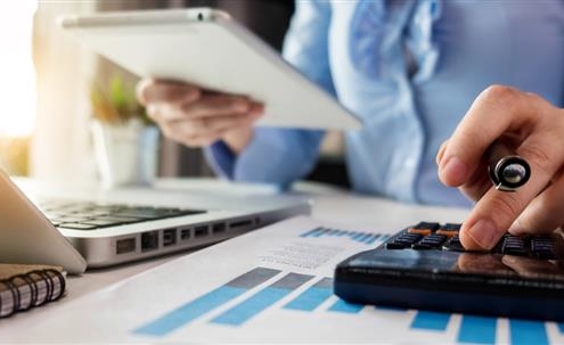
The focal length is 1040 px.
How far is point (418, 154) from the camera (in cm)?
106.5
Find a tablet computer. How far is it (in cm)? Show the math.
Location: (210, 60)
Endpoints: (62, 17), (360, 124)
Size in the image = sqrt((360 - 62)**2 + (124 - 17)**2) = 317 px
Real size ~ 26.3 cm
Distance = focal length * real size / size in the image = 1040 * 26.3 / 317 = 86.3 cm
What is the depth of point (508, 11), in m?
0.972
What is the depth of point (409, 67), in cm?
105.1
